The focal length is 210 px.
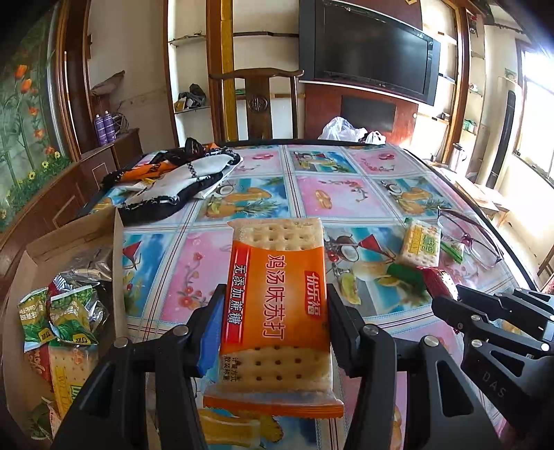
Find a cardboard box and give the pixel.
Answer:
(52, 249)

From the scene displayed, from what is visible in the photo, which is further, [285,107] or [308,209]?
[285,107]

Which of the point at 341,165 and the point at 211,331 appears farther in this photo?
the point at 341,165

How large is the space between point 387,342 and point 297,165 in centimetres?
38.6

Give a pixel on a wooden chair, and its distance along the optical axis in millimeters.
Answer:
(257, 103), 899 millimeters

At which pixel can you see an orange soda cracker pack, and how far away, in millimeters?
(277,305), 103 millimeters

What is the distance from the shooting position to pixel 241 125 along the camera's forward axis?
1.348 meters

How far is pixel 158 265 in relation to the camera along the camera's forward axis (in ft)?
0.695

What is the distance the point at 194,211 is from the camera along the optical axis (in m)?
0.292

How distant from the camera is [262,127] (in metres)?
0.954

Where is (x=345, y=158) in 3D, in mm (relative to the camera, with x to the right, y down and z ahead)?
(159, -171, 451)

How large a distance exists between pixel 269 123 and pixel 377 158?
676 millimetres

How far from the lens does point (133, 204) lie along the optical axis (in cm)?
27.3

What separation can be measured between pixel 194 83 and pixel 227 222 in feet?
4.534

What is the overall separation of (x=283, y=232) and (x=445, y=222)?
0.295m

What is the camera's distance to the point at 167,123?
1.279m

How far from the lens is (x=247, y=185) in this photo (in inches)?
13.75

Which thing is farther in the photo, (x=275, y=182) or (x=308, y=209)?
(x=275, y=182)

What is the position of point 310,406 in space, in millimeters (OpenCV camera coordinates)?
(14, 72, 65)

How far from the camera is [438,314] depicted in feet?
0.398
